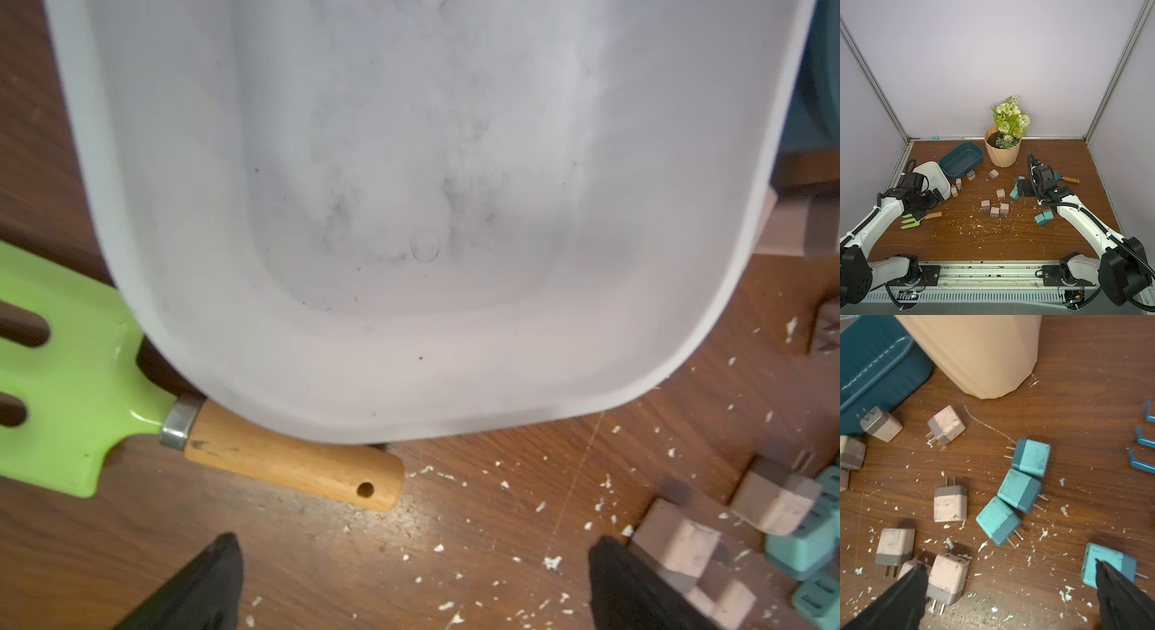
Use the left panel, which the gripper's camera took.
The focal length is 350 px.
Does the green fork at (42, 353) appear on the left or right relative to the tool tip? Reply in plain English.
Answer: Horizontally, the green fork at (42, 353) is offset from the gripper to the left.
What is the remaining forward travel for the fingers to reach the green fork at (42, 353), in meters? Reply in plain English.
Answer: The fingertips would draw level with the green fork at (42, 353) after a forward move of 0.03 m.
